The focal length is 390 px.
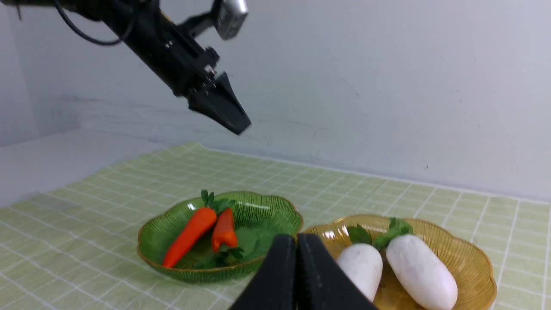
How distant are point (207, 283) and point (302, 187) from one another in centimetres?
35.1

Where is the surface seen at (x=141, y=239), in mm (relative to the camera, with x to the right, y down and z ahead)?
(-212, 115, 584)

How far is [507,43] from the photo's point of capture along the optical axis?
0.654 meters

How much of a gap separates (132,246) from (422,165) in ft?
1.880

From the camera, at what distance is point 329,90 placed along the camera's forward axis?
870 millimetres

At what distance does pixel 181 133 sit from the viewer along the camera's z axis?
46.56 inches

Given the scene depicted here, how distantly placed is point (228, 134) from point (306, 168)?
0.271m

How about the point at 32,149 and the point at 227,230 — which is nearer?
the point at 227,230

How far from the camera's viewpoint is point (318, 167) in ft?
3.058

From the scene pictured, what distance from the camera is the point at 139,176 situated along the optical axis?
95.0cm

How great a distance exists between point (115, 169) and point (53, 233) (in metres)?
0.334

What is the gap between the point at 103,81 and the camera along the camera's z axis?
131.0 centimetres

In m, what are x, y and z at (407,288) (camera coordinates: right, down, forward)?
(0.143, 0.146, 0.452)

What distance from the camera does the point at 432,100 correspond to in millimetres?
753

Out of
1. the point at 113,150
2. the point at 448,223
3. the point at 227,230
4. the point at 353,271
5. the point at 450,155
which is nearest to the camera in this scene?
the point at 353,271

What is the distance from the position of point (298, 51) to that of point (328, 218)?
40.1 cm

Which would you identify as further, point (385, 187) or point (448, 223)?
point (385, 187)

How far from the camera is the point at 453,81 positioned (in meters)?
0.722

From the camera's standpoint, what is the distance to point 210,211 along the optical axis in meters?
0.652

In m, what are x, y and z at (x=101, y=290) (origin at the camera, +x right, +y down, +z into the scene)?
(-0.245, 0.173, 0.527)

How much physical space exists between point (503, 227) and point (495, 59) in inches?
11.23

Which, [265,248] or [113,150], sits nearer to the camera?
[265,248]

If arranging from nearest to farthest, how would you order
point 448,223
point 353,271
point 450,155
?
point 353,271
point 448,223
point 450,155
